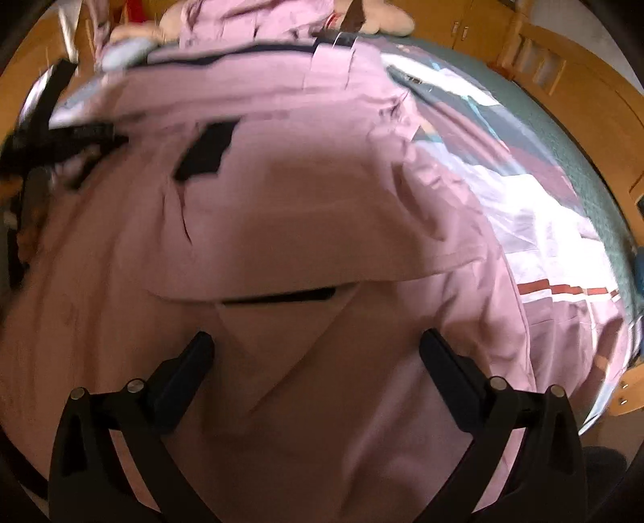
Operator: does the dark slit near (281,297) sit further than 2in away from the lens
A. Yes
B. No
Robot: A.
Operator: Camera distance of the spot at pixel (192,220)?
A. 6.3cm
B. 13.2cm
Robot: B.
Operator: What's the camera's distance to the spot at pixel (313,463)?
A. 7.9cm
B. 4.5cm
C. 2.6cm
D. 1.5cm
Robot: A.
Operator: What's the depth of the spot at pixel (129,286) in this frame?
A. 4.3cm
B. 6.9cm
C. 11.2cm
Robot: C.
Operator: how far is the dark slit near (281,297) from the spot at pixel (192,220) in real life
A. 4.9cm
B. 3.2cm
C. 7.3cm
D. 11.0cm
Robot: C.
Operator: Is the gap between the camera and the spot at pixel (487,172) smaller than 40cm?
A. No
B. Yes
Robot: B.
